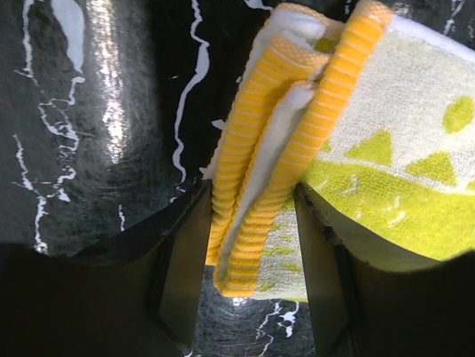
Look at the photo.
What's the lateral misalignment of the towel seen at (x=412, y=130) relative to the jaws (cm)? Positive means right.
6.4
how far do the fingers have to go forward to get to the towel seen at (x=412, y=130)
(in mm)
12
